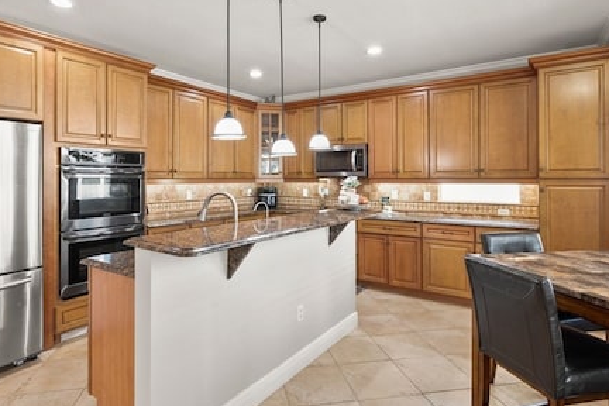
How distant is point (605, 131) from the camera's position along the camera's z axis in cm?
345

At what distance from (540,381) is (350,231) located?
6.39 feet

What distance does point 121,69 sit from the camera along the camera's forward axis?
3.38 m

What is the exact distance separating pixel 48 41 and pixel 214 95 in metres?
2.16

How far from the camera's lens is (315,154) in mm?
5369

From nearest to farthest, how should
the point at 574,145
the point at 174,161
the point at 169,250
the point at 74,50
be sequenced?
the point at 169,250 → the point at 74,50 → the point at 574,145 → the point at 174,161

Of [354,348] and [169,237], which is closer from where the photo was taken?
[169,237]

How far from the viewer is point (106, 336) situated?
206 centimetres

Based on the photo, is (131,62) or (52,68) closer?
(52,68)

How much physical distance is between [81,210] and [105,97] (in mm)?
1038

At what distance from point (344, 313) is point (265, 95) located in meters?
3.68

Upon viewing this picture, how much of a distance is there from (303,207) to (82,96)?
357 cm

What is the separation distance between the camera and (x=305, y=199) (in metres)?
5.92

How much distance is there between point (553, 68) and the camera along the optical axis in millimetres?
3623

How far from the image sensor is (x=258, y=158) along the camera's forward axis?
18.2 ft

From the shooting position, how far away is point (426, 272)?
441cm

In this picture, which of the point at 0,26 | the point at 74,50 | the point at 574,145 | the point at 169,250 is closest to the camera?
the point at 169,250

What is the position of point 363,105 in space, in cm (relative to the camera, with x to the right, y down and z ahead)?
(78, -134, 501)

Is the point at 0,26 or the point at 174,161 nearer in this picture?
the point at 0,26

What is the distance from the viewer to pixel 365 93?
4.95 metres

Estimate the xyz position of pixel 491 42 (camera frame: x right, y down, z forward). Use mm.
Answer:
(1838, -1597, 3673)

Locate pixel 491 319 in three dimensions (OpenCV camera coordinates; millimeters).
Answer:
(885, 543, 1893)

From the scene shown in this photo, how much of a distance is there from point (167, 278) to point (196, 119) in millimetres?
3246
